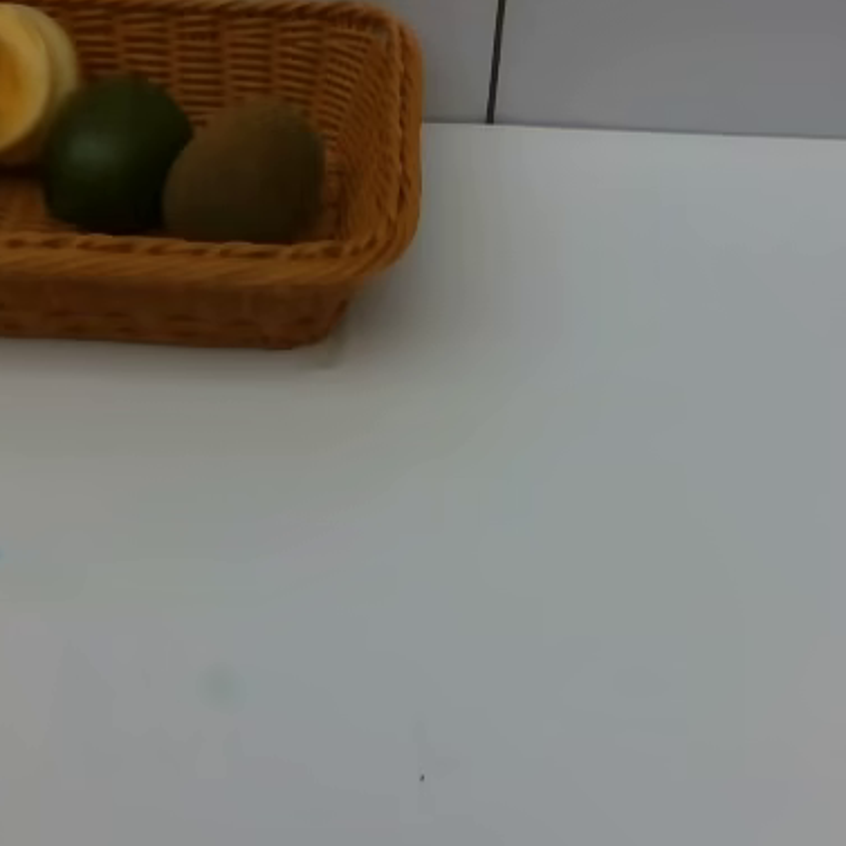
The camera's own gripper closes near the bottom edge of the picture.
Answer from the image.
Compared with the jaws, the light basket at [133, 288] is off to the left.
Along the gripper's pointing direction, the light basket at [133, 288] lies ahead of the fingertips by 15.5 in.
